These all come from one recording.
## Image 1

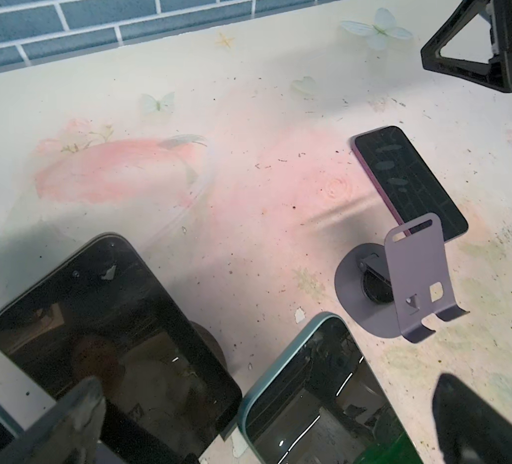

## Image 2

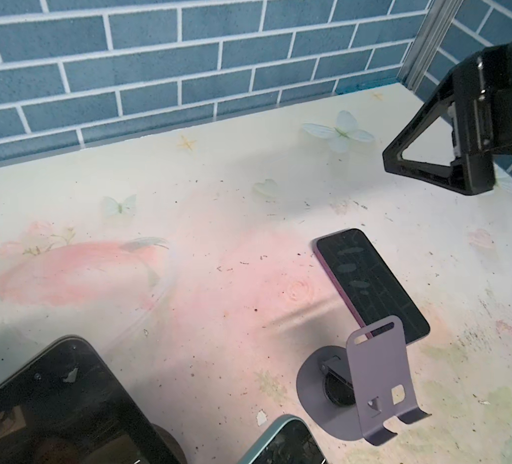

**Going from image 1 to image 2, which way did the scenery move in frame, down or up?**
down

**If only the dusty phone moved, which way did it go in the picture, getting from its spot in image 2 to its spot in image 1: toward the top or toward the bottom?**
toward the top

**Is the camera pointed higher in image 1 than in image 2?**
no

